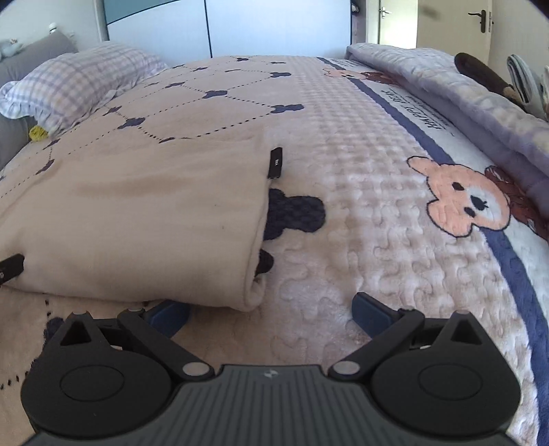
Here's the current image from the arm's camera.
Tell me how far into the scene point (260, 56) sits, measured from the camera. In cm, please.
94.3 centimeters.
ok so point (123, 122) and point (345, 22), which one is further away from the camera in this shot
Point (345, 22).
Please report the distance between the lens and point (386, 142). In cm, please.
28.3 centimeters.
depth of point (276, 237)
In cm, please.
18.4 centimeters.
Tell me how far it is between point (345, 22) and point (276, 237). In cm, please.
162.2 centimeters.
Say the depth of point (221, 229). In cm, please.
15.1 centimeters.
